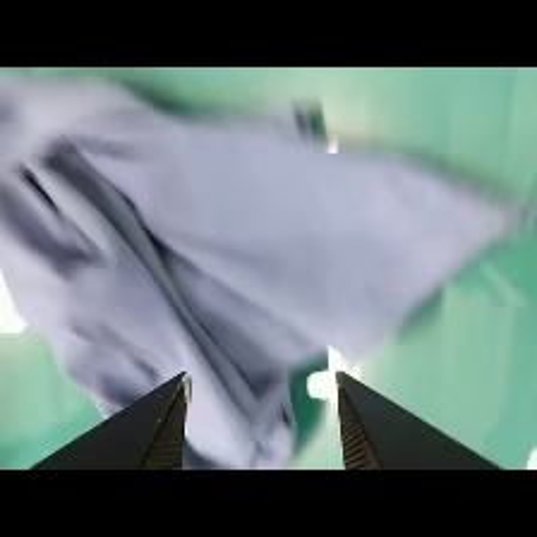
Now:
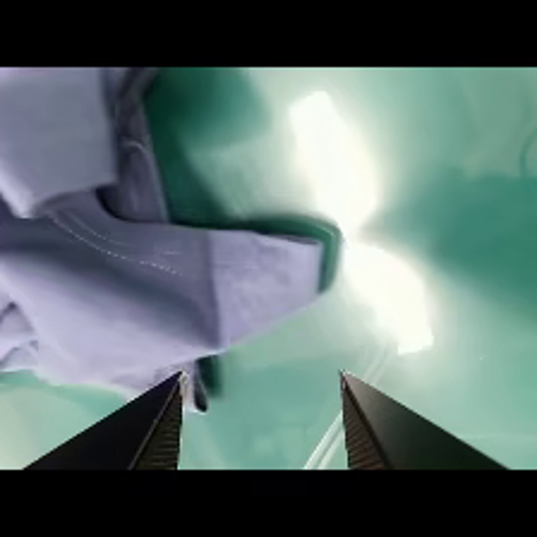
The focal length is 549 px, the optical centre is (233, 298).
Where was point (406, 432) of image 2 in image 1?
on the gripper
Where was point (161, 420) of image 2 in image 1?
on the gripper
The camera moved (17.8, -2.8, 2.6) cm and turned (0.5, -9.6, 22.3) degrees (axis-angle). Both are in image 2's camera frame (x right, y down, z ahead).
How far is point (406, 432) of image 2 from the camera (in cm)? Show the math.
Same point in image 1: it moves with the camera, so can't triangulate
Estimated depth ≈ 14.3 cm
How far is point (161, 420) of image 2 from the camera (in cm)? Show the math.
Same point in image 1: it moves with the camera, so can't triangulate
Estimated depth ≈ 16.3 cm
